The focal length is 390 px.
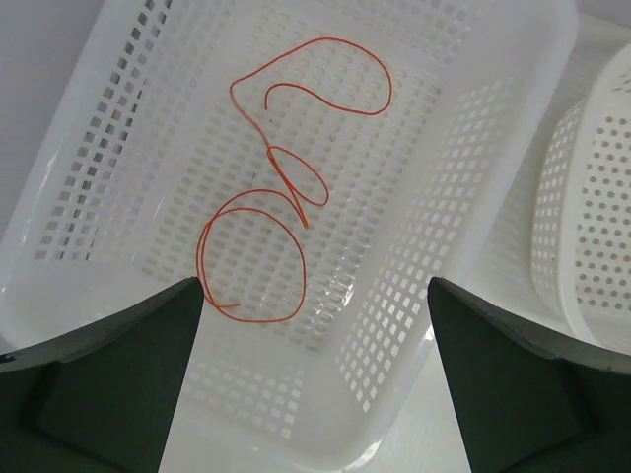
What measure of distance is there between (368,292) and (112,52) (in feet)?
0.83

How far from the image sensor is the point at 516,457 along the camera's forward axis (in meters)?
0.08

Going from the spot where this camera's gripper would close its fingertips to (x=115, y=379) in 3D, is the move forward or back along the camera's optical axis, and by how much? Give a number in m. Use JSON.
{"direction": "back", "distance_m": 0.060}

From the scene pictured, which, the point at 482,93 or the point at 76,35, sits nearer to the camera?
the point at 482,93

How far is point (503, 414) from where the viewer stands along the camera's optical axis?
3.52 inches

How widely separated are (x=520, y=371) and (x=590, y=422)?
21mm

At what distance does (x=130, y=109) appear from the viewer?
0.962 ft

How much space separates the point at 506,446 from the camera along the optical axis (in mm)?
88

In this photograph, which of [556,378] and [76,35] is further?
[76,35]

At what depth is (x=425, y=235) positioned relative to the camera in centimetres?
28.0

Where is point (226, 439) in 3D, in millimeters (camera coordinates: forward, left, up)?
(244, 48, -121)

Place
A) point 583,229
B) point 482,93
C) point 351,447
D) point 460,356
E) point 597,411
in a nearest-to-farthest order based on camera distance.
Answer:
point 597,411 < point 460,356 < point 351,447 < point 482,93 < point 583,229

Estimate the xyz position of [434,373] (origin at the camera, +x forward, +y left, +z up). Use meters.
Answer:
(0.349, -0.120, -0.116)

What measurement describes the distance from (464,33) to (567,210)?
0.15 meters

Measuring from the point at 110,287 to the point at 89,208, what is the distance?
2.51 inches

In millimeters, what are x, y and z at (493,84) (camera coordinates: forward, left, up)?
(273, -138, 118)

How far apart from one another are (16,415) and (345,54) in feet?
1.14

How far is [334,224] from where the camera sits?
0.34m

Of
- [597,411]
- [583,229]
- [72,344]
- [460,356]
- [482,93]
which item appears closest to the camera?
[597,411]

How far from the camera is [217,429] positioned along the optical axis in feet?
0.80

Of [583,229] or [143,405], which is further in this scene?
[583,229]

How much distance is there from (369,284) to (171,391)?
228 millimetres

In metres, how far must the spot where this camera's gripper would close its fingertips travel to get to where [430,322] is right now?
0.12

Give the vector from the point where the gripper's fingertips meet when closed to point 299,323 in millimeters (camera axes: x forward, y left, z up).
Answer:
(194, 2, -51)

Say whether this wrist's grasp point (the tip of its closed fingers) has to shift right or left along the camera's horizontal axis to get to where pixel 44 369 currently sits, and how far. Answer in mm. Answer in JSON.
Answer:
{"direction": "left", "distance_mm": 44}

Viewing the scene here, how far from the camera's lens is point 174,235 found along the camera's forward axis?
0.35m

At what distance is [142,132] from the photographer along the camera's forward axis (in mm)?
313
